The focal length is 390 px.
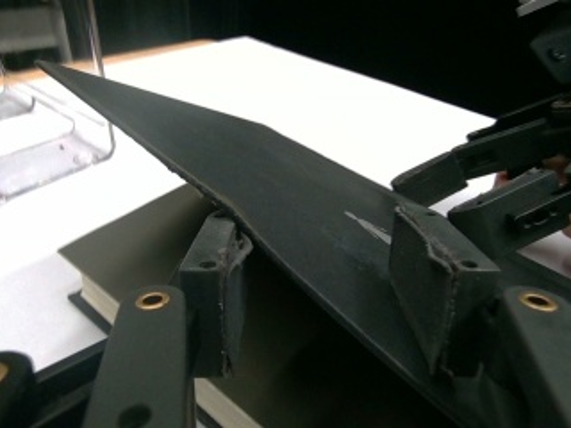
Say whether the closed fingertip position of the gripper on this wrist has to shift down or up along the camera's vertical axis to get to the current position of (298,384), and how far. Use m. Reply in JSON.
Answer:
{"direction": "down", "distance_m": 0.050}

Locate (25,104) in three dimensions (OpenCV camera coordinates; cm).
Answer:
(-21.6, -9.1, 31.8)

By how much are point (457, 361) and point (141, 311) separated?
0.186 ft

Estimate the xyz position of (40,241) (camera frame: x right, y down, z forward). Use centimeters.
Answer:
(-13.0, 1.5, 20.3)

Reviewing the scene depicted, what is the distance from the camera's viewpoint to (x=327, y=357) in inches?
5.49

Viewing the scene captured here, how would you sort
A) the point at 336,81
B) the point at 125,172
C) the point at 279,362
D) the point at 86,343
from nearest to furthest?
the point at 279,362 → the point at 86,343 → the point at 125,172 → the point at 336,81

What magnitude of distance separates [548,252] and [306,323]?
18.2 cm

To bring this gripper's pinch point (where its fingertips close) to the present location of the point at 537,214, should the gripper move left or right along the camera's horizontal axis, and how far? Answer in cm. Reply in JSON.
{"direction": "right", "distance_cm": 8.5}

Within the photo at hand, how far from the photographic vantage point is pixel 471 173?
0.21 metres

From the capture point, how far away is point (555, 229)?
0.14 m

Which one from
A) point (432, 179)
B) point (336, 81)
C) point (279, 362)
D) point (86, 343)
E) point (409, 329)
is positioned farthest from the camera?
point (336, 81)

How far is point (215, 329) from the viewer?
0.07 metres

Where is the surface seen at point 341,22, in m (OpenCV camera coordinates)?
(0.185, -0.635, 1.280)

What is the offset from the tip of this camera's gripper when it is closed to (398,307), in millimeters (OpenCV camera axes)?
(18, 14, -22)

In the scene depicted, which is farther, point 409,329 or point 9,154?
point 9,154

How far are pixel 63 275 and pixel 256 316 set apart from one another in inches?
4.13

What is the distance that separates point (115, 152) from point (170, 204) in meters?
0.12

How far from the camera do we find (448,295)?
0.07 metres

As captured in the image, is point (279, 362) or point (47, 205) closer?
point (279, 362)

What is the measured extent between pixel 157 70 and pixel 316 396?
1.289 feet

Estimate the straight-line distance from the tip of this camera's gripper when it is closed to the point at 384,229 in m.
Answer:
0.04

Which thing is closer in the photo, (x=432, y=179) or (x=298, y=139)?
(x=432, y=179)

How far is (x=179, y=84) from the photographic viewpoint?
39.6 cm

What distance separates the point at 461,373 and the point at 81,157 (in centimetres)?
26.9

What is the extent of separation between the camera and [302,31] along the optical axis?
4.545 ft

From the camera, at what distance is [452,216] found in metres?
0.15

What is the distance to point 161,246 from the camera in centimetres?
17.0
